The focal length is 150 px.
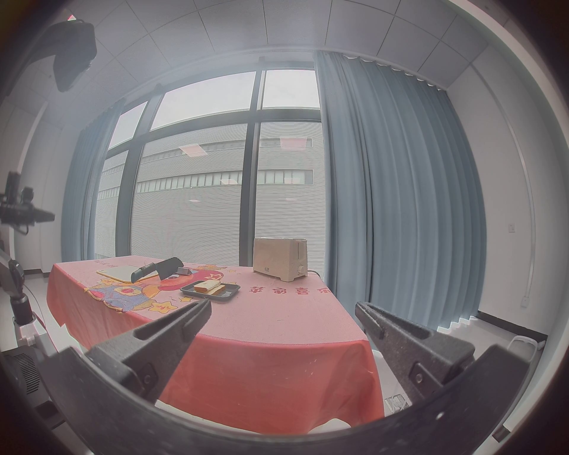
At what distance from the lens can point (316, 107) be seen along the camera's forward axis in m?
1.154

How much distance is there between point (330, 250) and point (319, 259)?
22.1 cm

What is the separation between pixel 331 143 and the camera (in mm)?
940

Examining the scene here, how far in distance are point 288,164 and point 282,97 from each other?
2.396ft

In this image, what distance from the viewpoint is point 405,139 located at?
92.9 cm

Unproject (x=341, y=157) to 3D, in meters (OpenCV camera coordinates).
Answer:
(0.363, -0.445, 0.894)

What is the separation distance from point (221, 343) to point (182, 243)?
51.15 inches

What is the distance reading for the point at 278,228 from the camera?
114.9 cm

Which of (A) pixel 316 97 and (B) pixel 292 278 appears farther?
(A) pixel 316 97

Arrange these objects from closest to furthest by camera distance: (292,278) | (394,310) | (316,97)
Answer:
(292,278), (394,310), (316,97)

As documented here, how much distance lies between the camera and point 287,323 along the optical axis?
0.905 feet

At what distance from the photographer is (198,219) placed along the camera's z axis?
4.016 feet

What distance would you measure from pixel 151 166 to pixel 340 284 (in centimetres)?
208.9

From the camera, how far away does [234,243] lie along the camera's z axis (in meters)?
1.198

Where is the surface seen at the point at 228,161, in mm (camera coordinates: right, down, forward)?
(-475, -569, 1220)

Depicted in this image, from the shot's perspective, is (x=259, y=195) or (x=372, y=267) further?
(x=259, y=195)

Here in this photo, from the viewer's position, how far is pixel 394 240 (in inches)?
36.05

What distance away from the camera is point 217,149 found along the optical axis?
1230mm

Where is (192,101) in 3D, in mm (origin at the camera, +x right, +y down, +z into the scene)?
(-1029, -1428, 1272)

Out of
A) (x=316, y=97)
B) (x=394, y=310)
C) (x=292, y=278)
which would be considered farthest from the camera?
(x=316, y=97)

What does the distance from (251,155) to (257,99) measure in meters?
0.590

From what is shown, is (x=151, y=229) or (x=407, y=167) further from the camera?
(x=151, y=229)

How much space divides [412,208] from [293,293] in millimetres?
1074
